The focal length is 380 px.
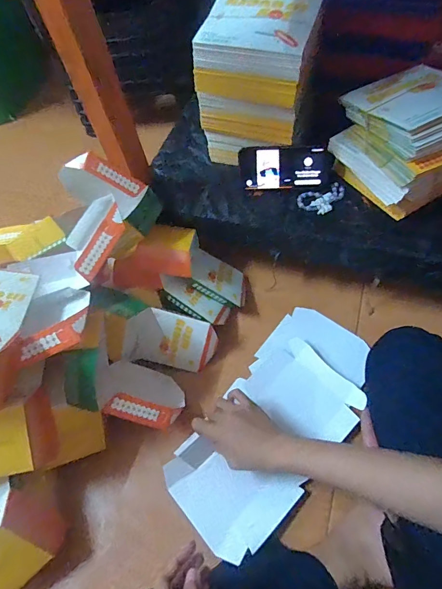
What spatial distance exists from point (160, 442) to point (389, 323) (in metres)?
0.457

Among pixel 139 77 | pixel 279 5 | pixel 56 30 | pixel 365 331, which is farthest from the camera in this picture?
pixel 139 77

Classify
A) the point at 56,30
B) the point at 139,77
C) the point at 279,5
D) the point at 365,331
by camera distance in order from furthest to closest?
the point at 139,77, the point at 365,331, the point at 279,5, the point at 56,30

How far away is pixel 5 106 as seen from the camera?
1.123m

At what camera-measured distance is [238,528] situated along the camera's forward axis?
0.558 m

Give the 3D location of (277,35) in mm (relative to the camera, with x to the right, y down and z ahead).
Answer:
(84, -388, 527)

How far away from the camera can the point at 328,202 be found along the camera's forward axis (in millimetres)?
652

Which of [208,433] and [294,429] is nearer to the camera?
[208,433]

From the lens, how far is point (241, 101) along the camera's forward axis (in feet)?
2.023

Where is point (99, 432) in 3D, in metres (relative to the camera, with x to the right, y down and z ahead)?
(-0.179, 0.202, 0.588)

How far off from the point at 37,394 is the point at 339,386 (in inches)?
18.29

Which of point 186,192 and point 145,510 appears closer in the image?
point 145,510

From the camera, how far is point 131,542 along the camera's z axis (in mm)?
586

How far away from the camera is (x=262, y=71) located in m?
0.559

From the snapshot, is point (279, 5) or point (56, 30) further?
point (279, 5)

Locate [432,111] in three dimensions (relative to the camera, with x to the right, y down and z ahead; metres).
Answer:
(0.299, -0.261, 0.496)

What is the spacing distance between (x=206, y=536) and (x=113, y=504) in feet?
0.489

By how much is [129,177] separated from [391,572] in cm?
66.5

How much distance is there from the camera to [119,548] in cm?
58.3

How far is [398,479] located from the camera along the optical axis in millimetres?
412

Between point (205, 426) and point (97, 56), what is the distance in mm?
540

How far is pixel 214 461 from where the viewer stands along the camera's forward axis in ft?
1.965

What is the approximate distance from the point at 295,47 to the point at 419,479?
57.3cm
